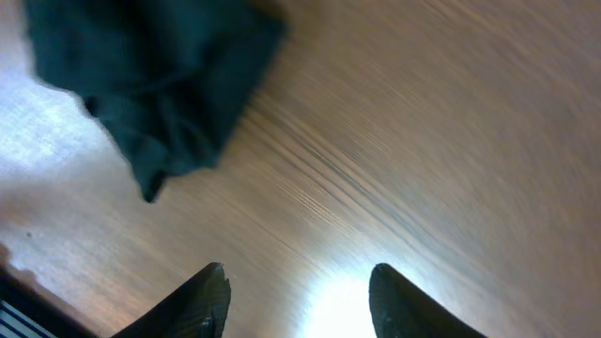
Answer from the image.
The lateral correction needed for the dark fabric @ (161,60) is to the left.
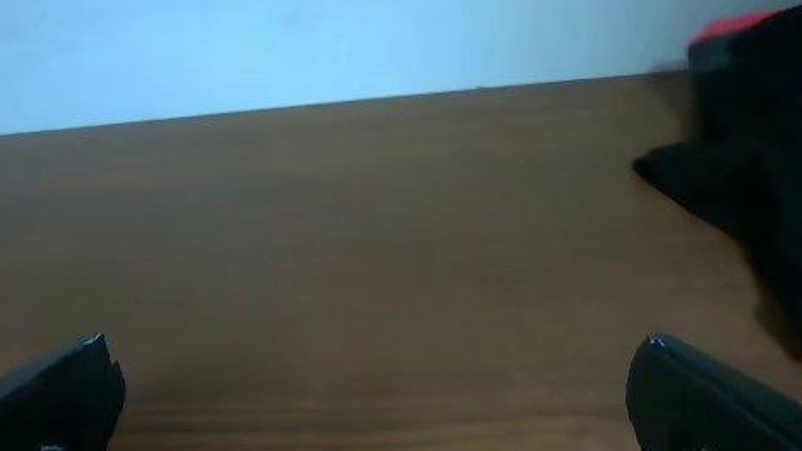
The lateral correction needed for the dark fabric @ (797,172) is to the right.
